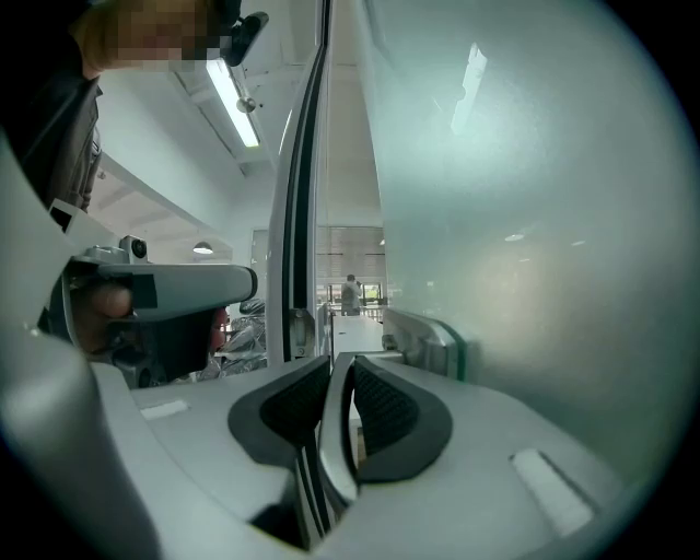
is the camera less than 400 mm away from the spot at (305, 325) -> Yes.
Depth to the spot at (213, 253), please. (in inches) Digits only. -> 137
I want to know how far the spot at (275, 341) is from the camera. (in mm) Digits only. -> 214
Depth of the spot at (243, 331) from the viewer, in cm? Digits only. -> 94
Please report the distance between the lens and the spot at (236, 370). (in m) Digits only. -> 0.81
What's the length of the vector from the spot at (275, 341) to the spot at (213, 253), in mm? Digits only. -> 4662
